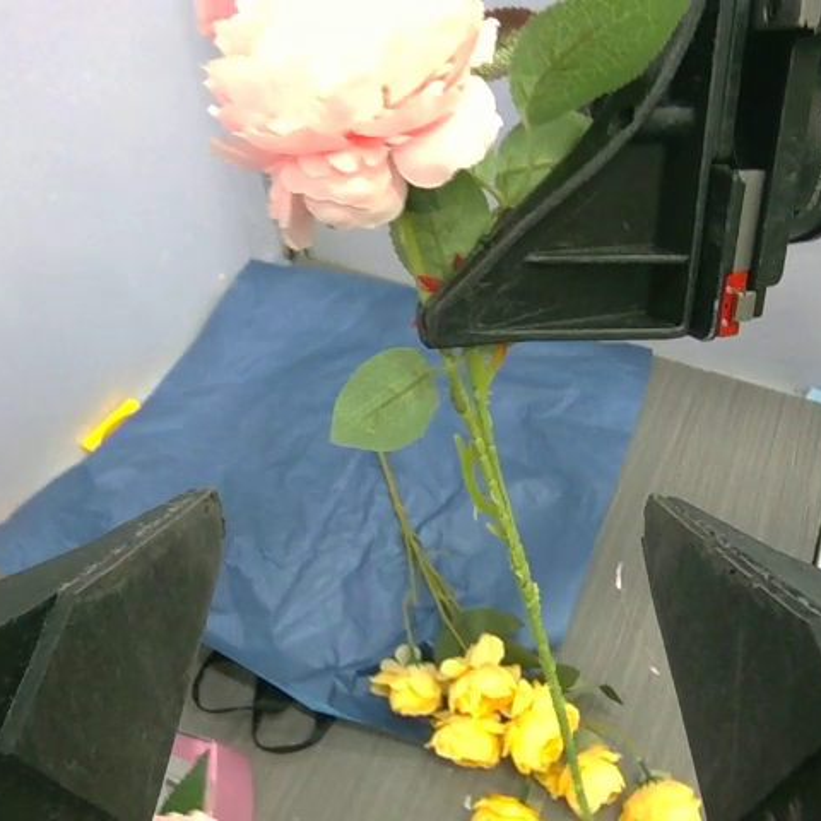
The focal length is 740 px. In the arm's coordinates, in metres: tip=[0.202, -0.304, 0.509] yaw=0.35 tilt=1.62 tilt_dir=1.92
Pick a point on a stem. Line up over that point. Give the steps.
Stem: pixel (476, 397)
Where the gripper would land: below the picture
Error right in the picture ≈ 0.009 m
Error up in the picture ≈ 0.084 m
Picture right, in the arm's axes = (cos(yaw), sin(yaw)) = (cos(0.35), sin(0.35)) = (0.939, 0.343)
Picture up, in the arm's axes = (-sin(yaw), cos(yaw)) = (-0.343, 0.939)
Move = error right * picture right + error up * picture up = 0.009 * (0.939, 0.343) + 0.084 * (-0.343, 0.939) = (-0.020, 0.082) m
New position = tip + move = (0.202, -0.304) + (-0.020, 0.082) = (0.182, -0.222) m
Distance to move = sqrt((-0.020)^2 + 0.082^2) = 0.084 m
Lined up to begin with (within 0.02 m)? 0.084 >= 0.02, so no
